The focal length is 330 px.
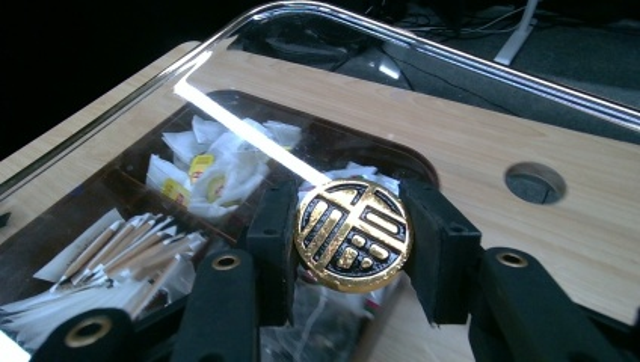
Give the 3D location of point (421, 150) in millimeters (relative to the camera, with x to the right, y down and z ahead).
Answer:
(105, -32, 332)

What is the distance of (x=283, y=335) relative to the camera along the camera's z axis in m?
0.185

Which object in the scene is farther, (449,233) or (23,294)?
(23,294)

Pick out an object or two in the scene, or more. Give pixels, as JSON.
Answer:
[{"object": "clear lid", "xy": [227, 46]}]

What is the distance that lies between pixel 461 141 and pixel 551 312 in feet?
1.009

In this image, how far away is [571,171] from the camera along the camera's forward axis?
0.296 metres

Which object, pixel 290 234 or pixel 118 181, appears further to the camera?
pixel 118 181

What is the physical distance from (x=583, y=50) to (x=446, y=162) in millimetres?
1664

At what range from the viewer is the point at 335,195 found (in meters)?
0.095

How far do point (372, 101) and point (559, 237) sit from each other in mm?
231

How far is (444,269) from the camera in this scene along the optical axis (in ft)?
0.241

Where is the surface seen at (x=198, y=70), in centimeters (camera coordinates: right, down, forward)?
(-17.7, -16.5, 48.2)

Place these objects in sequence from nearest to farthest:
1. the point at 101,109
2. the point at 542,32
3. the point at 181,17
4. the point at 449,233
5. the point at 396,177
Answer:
the point at 449,233, the point at 396,177, the point at 101,109, the point at 181,17, the point at 542,32

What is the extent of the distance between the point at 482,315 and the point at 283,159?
0.228 m

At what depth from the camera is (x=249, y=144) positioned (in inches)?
11.49

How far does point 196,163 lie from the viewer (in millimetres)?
290

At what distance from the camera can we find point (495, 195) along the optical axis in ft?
0.948

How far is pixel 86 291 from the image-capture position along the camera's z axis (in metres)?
0.214
